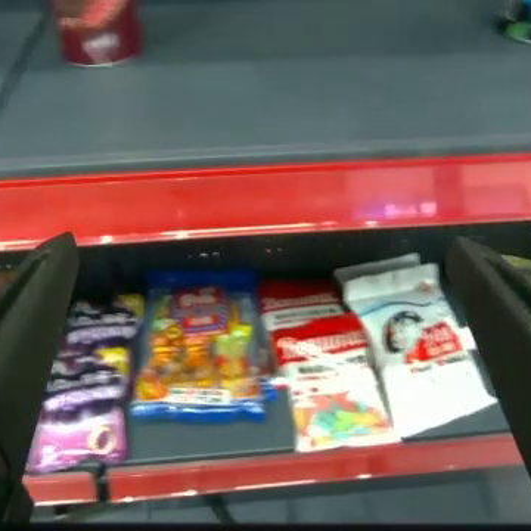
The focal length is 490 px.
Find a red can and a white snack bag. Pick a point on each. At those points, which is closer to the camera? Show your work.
Red can: pixel (101, 30), depth ≈ 36.3 cm
White snack bag: pixel (431, 378), depth ≈ 62.0 cm
Comparison: 36.3 < 62.0
Answer: red can
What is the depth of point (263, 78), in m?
0.358
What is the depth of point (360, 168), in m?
0.278
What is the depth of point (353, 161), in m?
0.281
